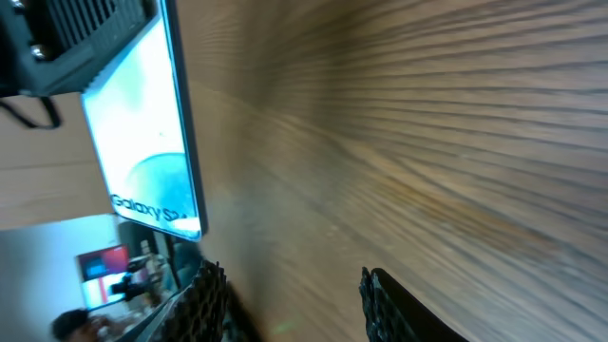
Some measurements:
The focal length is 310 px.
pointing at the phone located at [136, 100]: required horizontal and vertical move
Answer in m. 0.084m left / 0.039m up
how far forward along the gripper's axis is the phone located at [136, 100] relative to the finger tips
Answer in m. 0.082m
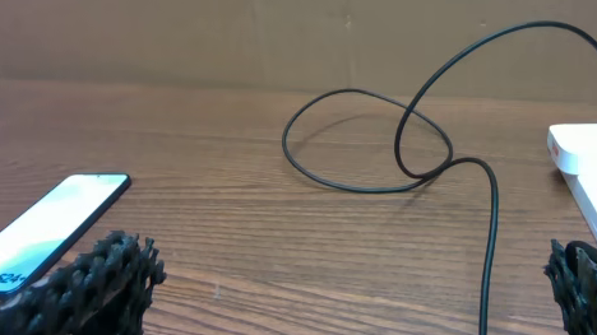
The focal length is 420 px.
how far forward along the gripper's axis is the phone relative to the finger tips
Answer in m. 0.197m
